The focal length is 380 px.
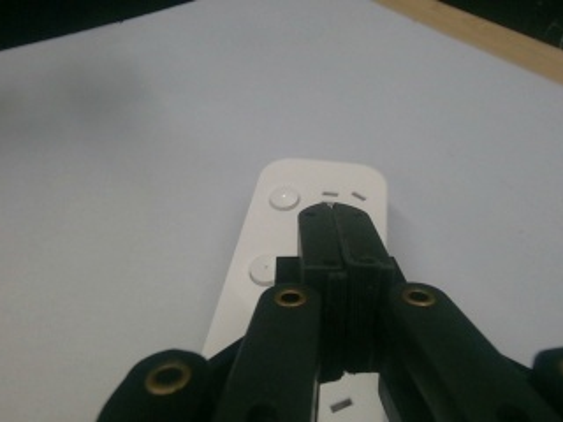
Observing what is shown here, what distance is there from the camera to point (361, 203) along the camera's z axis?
19.6 centimetres

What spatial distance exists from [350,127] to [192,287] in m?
0.166

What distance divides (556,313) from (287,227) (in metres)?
0.136

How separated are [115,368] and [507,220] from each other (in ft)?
0.728

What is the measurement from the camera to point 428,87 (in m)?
0.319

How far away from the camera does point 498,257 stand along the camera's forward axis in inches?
7.99

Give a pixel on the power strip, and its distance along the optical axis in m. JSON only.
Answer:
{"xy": [273, 238], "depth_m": 0.184}

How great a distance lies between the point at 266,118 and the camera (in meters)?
0.297

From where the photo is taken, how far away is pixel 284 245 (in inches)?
7.10

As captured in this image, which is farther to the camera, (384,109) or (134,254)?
(384,109)

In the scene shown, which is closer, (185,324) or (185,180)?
(185,324)

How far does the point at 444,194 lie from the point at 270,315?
0.200 metres

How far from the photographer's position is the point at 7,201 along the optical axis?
24.8 centimetres

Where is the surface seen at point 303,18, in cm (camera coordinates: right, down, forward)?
(2.5, -21.6, 42.6)

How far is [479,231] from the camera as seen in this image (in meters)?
0.216

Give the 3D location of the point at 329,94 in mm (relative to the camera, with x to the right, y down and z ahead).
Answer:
(41, -98, 318)

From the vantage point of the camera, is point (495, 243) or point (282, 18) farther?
point (282, 18)

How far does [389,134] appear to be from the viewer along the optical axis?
27.8 centimetres
